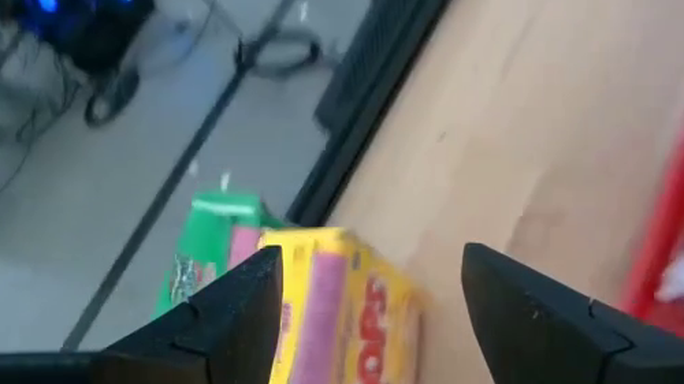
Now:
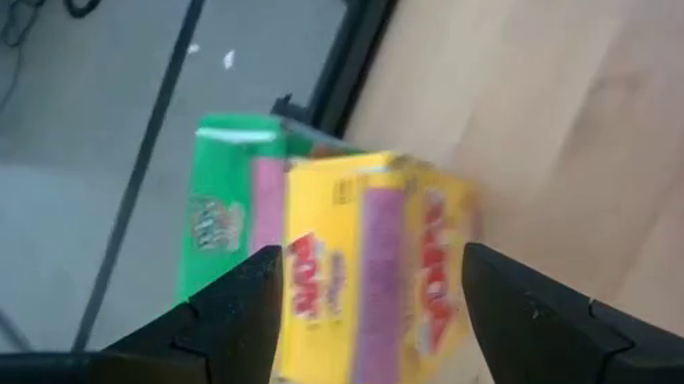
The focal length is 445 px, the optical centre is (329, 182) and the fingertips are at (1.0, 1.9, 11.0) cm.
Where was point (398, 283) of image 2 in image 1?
[336, 337]
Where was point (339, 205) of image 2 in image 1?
[297, 261]
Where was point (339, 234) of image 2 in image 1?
[294, 285]
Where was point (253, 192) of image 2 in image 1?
[228, 254]
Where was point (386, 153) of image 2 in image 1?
[338, 228]
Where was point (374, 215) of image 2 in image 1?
[322, 273]
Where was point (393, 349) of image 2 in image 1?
out of view
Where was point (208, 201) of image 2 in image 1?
[189, 259]
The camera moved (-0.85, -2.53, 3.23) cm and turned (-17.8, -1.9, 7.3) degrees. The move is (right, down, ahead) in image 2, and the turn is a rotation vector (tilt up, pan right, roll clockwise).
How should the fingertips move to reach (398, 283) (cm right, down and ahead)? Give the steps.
In image 1: (336, 337)
Lens distortion: small
With the camera's turn undone = (336, 337) rotated by (17.8, 1.9, -7.3) degrees = (360, 190)
Disparity in y = 190 - 283 = -93 px
Pixels from centre = 190 - 182 = 8 px
Depth = (focal length * move down - pixels from centre * move ahead) / disparity = (445 * (-2.53) - 8 * 3.23) / (-93) = (-1125.85 - 25.84) / (-93) = -1151.69 / (-93) = 12.4 cm
Right of the camera = (x - centre x) * depth / focal length = (398 - 329) * 12.4 / 445 = 1.9 cm
Down from the camera = (y - centre y) * depth / focal length = (283 - 182) * 12.4 / 445 = 2.8 cm
From the fingertips = (right, down, depth) - fingertips = (1.9, 2.8, 12.4) - (1.0, 1.9, 11.0) = (0.9, 0.9, 1.4) cm
Between the fingers? maybe
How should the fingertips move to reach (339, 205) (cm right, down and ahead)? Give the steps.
In image 1: (297, 261)
Lens distortion: small
With the camera's turn undone = (297, 261) rotated by (17.8, 1.9, -7.3) degrees = (313, 124)
Disparity in y = 124 - 205 = -81 px
Pixels from centre = 124 - 182 = -58 px
Depth = (focal length * move down - pixels from centre * move ahead) / disparity = (445 * (-2.53) - (-58) * 3.23) / (-81) = (-1125.85 - (-187.34)) / (-81) = -938.51 / (-81) = 11.6 cm
Right of the camera = (x - centre x) * depth / focal length = (339 - 329) * 11.6 / 445 = 0.3 cm
Down from the camera = (y - centre y) * depth / focal length = (205 - 182) * 11.6 / 445 = 0.6 cm
From the fingertips = (right, down, depth) - fingertips = (0.3, 0.6, 11.6) - (1.0, 1.9, 11.0) = (-0.7, -1.3, 0.6) cm
Between the fingers? maybe
